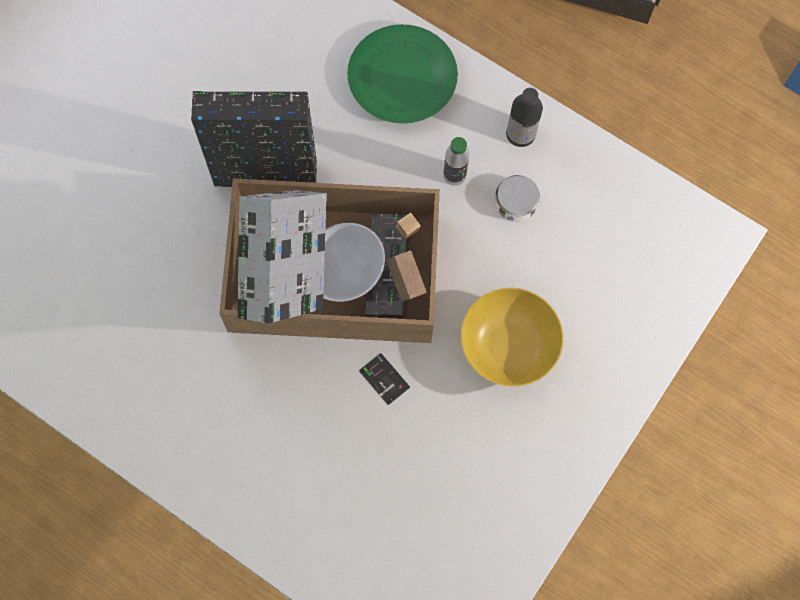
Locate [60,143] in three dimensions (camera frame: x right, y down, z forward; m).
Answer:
(-0.665, -0.306, 2.365)

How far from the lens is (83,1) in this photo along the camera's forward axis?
2.460 meters

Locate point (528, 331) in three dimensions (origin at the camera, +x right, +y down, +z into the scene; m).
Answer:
(0.240, 0.059, 2.253)

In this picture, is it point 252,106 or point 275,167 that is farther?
point 275,167

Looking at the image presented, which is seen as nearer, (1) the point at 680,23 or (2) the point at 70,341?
(2) the point at 70,341

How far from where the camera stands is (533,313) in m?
2.245

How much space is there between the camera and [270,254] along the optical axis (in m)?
1.996

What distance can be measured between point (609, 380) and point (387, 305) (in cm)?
43.5

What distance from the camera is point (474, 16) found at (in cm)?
351.3

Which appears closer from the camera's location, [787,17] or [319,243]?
[319,243]

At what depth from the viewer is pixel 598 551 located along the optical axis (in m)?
3.055

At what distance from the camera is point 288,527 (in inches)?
84.45

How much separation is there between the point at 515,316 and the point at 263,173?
545mm

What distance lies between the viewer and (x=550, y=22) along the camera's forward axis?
3510mm

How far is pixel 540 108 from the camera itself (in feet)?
7.414

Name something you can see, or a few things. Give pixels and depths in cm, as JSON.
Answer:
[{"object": "can", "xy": [517, 198], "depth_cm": 230.2}, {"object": "box", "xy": [406, 276], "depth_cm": 214.3}]

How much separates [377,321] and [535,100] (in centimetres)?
50.4

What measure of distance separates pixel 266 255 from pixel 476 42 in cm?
169.1
